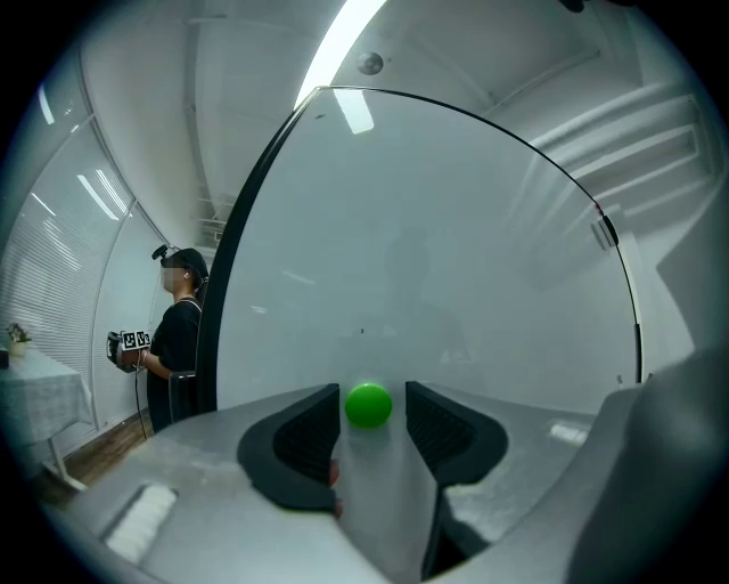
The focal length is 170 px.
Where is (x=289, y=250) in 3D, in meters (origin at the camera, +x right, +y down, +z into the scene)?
(-0.064, -0.036, 0.132)

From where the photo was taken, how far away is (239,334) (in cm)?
11.1

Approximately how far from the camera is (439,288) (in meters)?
0.126

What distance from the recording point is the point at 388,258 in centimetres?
12.7

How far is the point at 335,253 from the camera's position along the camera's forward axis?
127mm

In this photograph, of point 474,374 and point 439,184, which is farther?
point 439,184

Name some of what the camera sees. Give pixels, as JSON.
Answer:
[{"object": "green magnet", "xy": [367, 407]}]

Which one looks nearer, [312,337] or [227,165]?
[312,337]

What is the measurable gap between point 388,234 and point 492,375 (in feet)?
0.474

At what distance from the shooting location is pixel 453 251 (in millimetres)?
133

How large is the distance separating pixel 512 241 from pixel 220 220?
4.394 meters

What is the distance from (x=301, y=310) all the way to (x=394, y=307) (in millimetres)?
68

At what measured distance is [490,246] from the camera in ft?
0.450

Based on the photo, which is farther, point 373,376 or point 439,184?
point 439,184

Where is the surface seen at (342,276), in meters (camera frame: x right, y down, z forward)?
(-0.019, -0.013, 0.127)

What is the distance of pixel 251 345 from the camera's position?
0.110 metres

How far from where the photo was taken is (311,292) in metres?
0.130

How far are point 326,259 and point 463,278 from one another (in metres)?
0.111
